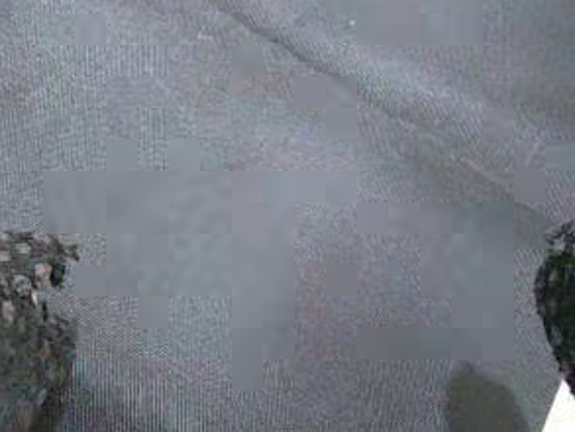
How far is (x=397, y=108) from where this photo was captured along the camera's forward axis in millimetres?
158

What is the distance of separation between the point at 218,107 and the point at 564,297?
7.5cm

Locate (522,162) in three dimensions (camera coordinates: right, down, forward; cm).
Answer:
(4.6, -1.0, 16.2)

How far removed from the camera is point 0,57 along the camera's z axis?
13.8 cm

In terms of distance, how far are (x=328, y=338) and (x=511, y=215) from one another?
0.154 feet

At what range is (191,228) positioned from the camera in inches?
5.28

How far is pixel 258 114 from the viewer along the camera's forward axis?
148 millimetres

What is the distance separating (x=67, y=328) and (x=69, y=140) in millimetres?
39

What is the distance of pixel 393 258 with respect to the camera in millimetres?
142

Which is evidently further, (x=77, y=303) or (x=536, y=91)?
(x=536, y=91)

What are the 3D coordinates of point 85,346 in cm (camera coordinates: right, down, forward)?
(-2.9, 1.9, 11.2)

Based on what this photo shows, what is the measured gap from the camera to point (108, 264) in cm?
12.7

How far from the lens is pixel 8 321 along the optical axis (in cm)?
8.3

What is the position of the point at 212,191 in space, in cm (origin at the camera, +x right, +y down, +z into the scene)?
(-1.3, -0.4, 13.8)

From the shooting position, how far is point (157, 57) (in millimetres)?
148

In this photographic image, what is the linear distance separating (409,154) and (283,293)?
0.132ft

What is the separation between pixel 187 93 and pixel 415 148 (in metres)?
0.045

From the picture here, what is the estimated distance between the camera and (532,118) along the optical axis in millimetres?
167

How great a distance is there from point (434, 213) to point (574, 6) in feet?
0.227
